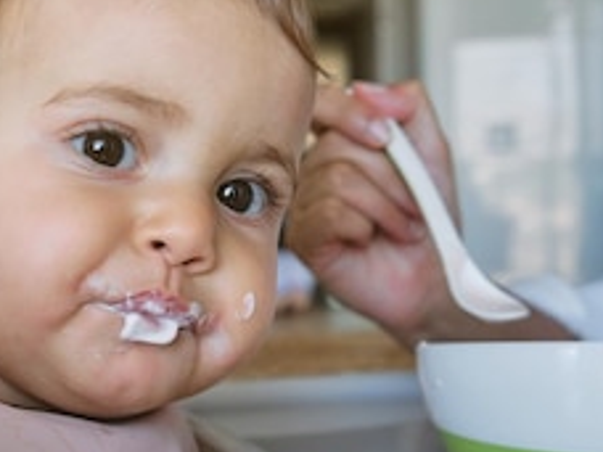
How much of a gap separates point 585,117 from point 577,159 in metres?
0.13

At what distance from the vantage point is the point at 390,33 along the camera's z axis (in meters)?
4.54

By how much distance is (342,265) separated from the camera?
2.95 ft

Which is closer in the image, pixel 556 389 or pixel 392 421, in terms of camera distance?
pixel 556 389

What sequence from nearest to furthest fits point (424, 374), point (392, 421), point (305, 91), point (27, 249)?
1. point (27, 249)
2. point (305, 91)
3. point (424, 374)
4. point (392, 421)

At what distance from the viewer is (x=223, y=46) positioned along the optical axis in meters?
0.47

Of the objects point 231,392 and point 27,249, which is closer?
point 27,249

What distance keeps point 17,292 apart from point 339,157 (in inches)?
16.2

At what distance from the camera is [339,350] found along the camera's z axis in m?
1.73

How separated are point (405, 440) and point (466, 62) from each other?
2.79m

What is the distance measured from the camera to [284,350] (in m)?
1.76

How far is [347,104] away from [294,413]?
0.75ft

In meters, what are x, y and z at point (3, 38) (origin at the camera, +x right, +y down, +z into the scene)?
(-0.13, -0.08, 0.46)

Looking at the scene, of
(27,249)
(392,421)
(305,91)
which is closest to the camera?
(27,249)

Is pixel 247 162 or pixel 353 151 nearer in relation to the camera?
pixel 247 162

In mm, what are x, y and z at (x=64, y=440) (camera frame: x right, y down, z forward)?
(-103, 93, 457)

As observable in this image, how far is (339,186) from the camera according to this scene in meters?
0.84

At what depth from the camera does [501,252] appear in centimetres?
343

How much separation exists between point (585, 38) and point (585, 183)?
1.41 feet

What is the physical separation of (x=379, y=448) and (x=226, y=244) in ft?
0.89

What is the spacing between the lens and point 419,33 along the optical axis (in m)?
3.51

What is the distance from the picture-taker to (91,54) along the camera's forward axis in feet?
1.46

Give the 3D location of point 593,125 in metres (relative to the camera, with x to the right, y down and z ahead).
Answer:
(0.86, -0.30, 3.42)
